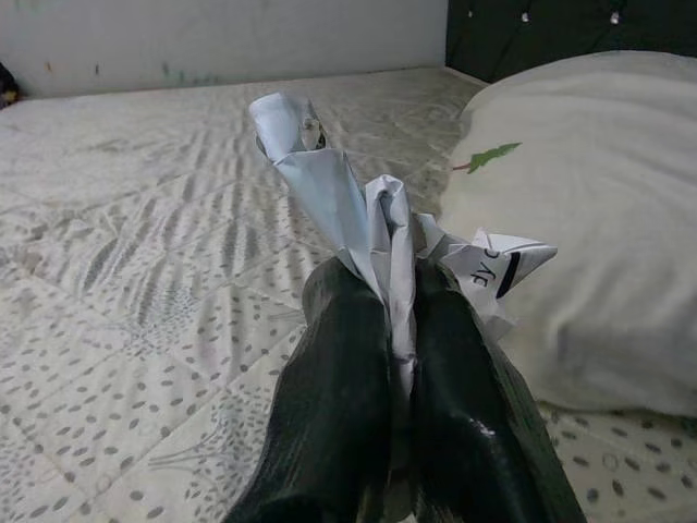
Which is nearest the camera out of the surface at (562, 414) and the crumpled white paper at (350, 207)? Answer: the crumpled white paper at (350, 207)
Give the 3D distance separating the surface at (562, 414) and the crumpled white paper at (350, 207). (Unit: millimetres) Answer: 272 mm
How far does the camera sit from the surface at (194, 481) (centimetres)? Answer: 26.1 cm
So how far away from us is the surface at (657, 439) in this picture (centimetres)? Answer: 27.0 cm
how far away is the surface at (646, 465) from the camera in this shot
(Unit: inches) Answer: 10.1 in
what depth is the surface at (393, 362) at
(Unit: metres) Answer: 0.066 m
